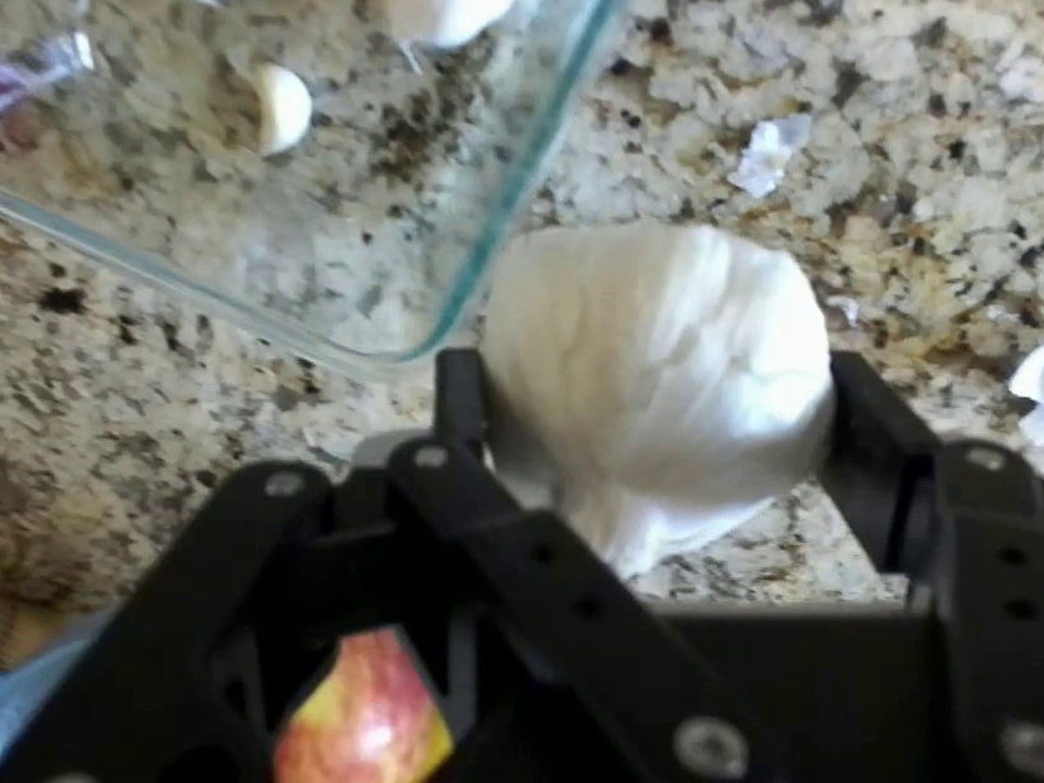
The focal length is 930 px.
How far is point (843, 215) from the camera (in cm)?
29.1
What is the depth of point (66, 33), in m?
0.295
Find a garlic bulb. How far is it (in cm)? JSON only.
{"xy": [653, 368], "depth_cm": 13.3}
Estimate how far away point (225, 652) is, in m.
0.088
